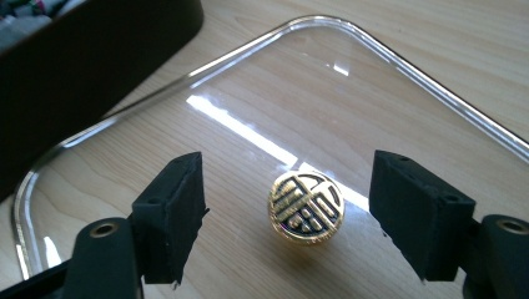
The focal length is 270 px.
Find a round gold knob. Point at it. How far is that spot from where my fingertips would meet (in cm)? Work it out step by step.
Where the fingertips would meet: at (285, 165), depth ~ 11.2 cm
Round gold knob: at (306, 198), depth ~ 12.6 cm
Forward = object depth - fingertip depth = 12.6 - 11.2 = 1.4 cm
Right of the fingertips ~ 1.1 cm
Down from the fingertips ~ 1.6 cm
Straight-line distance = sqrt(forward**2 + right**2 + down**2) = sqrt(1.4**2 + 1.1**2 + 1.6**2) = 2.4 cm
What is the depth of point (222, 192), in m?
0.15
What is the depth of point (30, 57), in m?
0.14
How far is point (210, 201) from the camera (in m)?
0.15
